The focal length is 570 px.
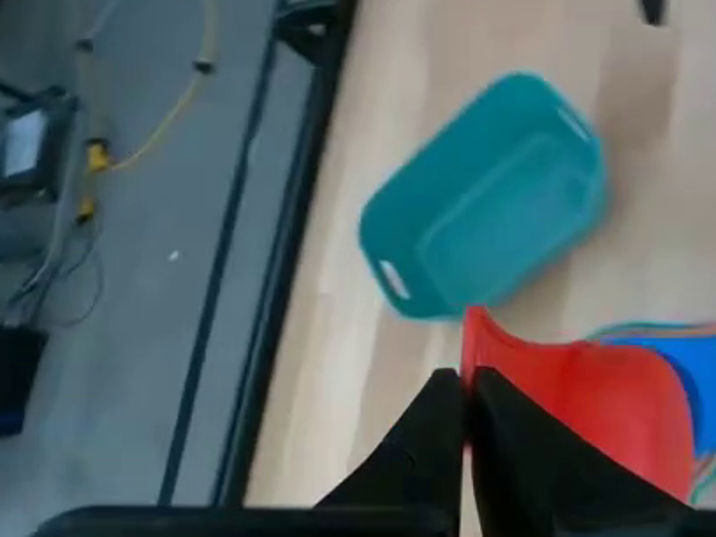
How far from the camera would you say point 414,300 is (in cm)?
38.5

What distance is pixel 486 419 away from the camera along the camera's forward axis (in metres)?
0.08

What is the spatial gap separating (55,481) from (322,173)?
232.1cm

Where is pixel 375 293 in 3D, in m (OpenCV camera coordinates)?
(0.015, 0.019, 0.445)

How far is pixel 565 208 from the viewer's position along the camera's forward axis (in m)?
0.36

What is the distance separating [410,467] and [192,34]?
2.83 metres

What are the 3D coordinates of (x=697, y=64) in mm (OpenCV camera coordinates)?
(208, -125, 334)

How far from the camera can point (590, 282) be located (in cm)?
34.1

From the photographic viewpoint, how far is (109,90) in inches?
116.16

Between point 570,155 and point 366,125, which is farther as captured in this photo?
point 366,125

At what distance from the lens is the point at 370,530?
0.03m

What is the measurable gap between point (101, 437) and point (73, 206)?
1181mm

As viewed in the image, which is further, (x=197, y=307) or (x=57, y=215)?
(x=57, y=215)

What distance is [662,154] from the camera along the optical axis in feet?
1.09

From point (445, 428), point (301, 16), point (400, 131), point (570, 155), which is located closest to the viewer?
point (445, 428)

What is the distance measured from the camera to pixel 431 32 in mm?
481

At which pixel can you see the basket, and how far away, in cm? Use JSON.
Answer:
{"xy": [489, 217], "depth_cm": 39.6}

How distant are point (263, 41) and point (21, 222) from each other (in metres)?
1.69
